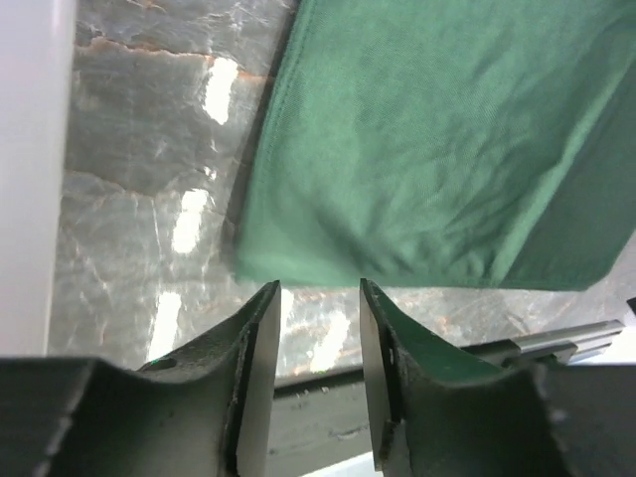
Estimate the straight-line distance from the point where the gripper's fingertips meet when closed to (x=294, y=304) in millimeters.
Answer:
92

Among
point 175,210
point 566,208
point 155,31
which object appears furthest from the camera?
point 566,208

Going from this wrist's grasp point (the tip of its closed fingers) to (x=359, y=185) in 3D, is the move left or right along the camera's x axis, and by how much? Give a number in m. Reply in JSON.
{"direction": "right", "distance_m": 0.021}

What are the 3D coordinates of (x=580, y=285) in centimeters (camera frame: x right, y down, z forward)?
(31.7, 5.6, 47.6)

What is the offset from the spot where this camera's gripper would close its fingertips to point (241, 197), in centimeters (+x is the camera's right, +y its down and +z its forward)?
(-3.6, -3.9, 3.2)

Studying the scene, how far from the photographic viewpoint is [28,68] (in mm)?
120

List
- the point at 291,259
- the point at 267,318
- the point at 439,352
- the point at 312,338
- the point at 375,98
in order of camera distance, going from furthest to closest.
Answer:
the point at 312,338 > the point at 291,259 > the point at 375,98 > the point at 267,318 > the point at 439,352

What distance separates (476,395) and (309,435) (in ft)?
1.058

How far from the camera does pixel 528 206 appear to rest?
0.312 m

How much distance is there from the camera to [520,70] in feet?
0.744

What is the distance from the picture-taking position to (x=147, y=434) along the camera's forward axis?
44 mm

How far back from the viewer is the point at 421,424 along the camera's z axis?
2.20 inches

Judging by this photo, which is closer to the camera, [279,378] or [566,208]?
[279,378]

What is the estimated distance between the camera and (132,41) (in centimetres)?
12.9

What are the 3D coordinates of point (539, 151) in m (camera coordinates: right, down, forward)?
(0.156, -0.064, 0.280)

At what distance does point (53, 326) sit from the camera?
168 millimetres

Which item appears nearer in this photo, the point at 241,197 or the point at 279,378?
the point at 241,197

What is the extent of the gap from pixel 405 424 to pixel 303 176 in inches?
5.61

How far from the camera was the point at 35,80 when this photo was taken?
0.401ft

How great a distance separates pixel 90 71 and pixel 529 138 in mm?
259

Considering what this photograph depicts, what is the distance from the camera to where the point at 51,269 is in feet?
0.509

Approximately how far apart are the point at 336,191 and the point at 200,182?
7.2 centimetres

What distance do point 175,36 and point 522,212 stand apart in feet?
0.922

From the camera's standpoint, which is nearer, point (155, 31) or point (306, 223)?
point (155, 31)

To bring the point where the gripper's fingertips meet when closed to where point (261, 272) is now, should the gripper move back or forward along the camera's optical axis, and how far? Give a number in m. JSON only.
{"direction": "forward", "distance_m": 0.062}

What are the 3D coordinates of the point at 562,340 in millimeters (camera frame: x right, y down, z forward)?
(350, 146, 563)

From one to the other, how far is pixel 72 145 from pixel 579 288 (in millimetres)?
539
